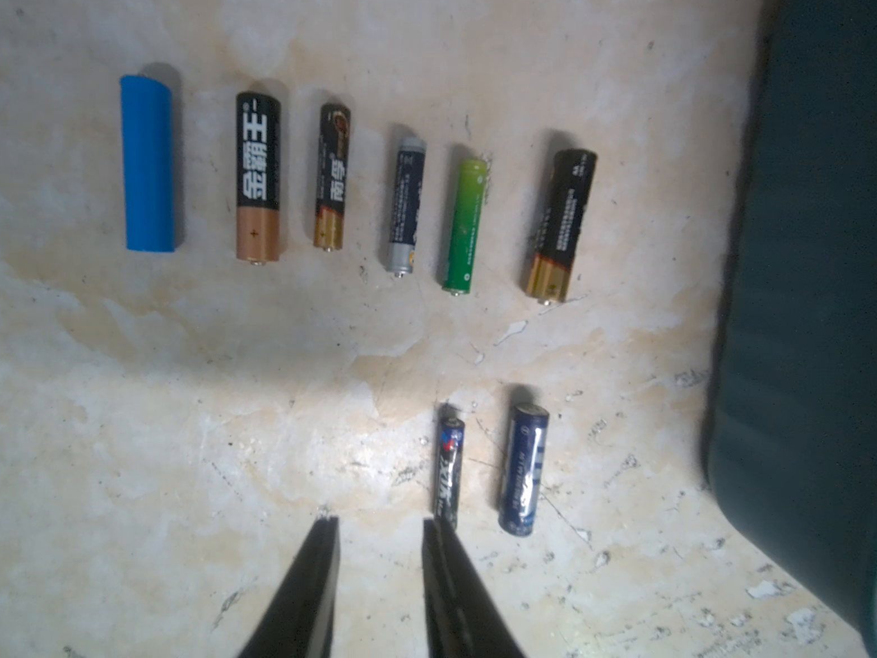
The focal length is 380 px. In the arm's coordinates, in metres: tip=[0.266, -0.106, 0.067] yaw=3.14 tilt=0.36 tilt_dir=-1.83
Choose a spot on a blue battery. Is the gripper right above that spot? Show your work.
Blue battery: pixel (144, 93)
Where the gripper would land: (378, 439)
Error right in the picture ≈ -0.070 m
Error up in the picture ≈ 0.112 m
Picture right, in the arm's axes = (cos(yaw), sin(yaw)) = (cos(3.14), sin(3.14)) = (-1.000, 0.002)
Picture up, in the arm's axes = (-sin(yaw), cos(yaw)) = (-0.002, -1.000)
Move = error right × picture right + error up × picture up = -0.070 × (-1.000, 0.002) + 0.112 × (-0.002, -1.000) = (0.070, -0.112) m
Target = tip + move = (0.266, -0.106) + (0.070, -0.112) = (0.336, -0.218) m
Distance to move = √(0.070² + (-0.112)²) = 0.132 m
Lined up (within 0.02 m)? 0.132 ≥ 0.02, so no
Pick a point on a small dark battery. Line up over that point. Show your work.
Small dark battery: pixel (450, 446)
Where the gripper would land: (378, 439)
Error right in the picture ≈ 0.027 m
Error up in the picture ≈ 0.000 m
Picture right, in the arm's axes = (cos(yaw), sin(yaw)) = (cos(3.14), sin(3.14)) = (-1.000, 0.002)
Picture up, in the arm's axes = (-sin(yaw), cos(yaw)) = (-0.002, -1.000)
Move = error right × picture right + error up × picture up = 0.027 × (-1.000, 0.002) + 0.000 × (-0.002, -1.000) = (-0.027, 0.000) m
Target = tip + move = (0.266, -0.106) + (-0.027, 0.000) = (0.239, -0.106) m
Distance to move = √((-0.027)² + 0.000²) = 0.027 m
Lined up before the move (within 0.02 m)? 0.027 ≥ 0.02, so no
